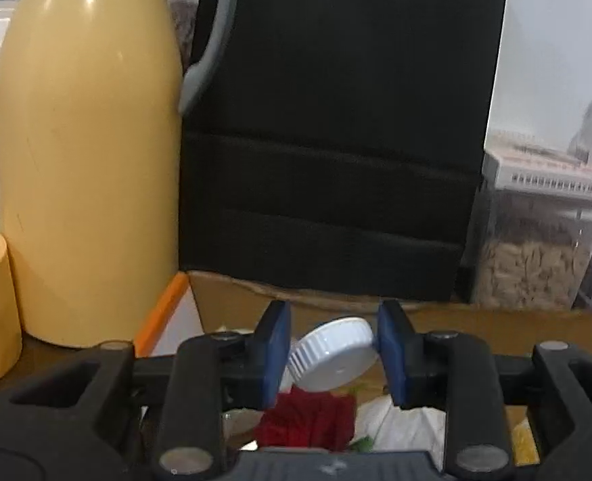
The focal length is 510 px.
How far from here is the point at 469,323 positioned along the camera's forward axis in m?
0.304

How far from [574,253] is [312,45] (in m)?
0.291

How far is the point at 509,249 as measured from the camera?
409 mm

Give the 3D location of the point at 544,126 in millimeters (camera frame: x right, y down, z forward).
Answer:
(269, -119, 489)

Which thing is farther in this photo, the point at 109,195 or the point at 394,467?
the point at 109,195

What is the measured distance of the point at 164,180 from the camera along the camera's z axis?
33.6 cm

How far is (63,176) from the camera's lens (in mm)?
288

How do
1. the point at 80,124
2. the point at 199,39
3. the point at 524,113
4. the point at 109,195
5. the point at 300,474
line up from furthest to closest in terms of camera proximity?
1. the point at 524,113
2. the point at 199,39
3. the point at 109,195
4. the point at 80,124
5. the point at 300,474

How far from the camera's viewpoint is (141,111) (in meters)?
0.298

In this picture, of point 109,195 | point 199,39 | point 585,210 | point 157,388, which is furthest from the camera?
point 199,39

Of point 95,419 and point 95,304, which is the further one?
point 95,304

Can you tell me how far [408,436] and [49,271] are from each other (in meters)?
0.241

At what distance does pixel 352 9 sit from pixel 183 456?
384mm

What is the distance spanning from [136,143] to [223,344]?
0.230 meters

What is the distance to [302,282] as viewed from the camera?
45.4 cm

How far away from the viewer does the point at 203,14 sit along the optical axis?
39.5cm

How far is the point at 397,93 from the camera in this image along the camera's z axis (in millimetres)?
391

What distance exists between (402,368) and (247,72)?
0.351m

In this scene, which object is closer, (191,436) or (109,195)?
(191,436)

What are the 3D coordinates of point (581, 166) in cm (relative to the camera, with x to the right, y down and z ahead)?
(24.1, -5.9, 37.6)

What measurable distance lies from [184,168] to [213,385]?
375 mm

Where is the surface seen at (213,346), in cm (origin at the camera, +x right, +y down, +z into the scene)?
(-1.7, 2.2, 10.2)

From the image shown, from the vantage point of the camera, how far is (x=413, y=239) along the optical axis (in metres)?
0.427
